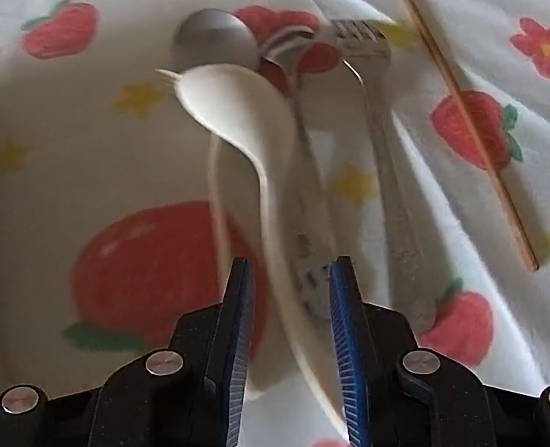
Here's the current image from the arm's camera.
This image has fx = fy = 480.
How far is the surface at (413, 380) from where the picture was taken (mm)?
Approximately 77 mm.
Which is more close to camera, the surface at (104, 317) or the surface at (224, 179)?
The surface at (104, 317).
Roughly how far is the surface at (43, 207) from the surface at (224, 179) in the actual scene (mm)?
Approximately 82 mm.
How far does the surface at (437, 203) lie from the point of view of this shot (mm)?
Approximately 202 mm.
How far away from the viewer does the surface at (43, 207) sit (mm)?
Approximately 194 mm.
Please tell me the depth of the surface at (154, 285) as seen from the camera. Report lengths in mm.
Approximately 182 mm.
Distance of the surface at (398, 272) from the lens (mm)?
Approximately 187 mm.
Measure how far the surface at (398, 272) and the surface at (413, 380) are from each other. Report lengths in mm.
Approximately 114 mm.
